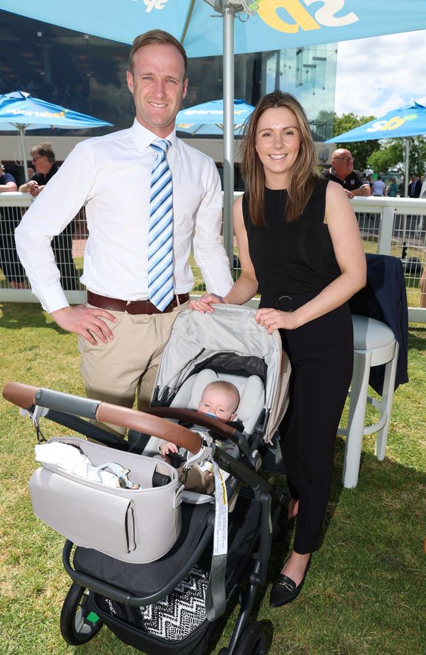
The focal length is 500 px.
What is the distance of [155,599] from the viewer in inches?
63.3

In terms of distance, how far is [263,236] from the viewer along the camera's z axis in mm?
2283

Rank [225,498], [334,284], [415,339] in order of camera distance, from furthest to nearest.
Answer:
[415,339] → [334,284] → [225,498]

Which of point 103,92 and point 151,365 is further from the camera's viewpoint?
point 103,92

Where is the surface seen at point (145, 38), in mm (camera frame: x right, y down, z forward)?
(-293, -1261, 2160)

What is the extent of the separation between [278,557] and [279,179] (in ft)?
6.64

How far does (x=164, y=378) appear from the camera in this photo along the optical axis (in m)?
2.34

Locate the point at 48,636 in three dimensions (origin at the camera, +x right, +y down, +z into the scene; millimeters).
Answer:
(-767, 1437, 2305)

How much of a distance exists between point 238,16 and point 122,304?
209cm

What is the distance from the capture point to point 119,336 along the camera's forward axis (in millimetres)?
2326

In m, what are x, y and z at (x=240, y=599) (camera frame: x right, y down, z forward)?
(0.12, 1.15, 2.10)

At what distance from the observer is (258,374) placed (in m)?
2.44

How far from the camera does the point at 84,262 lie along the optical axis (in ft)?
7.84

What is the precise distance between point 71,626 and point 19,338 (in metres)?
4.52

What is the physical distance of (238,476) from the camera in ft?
6.14

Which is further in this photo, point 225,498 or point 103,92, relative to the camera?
point 103,92

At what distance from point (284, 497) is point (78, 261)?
530 centimetres

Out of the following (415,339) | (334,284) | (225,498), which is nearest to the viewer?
(225,498)

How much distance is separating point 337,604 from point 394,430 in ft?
6.21

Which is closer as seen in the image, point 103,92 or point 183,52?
point 183,52

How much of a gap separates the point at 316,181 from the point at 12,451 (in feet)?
9.68

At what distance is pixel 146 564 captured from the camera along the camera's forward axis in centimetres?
172

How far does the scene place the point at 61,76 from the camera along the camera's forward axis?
73.8 feet
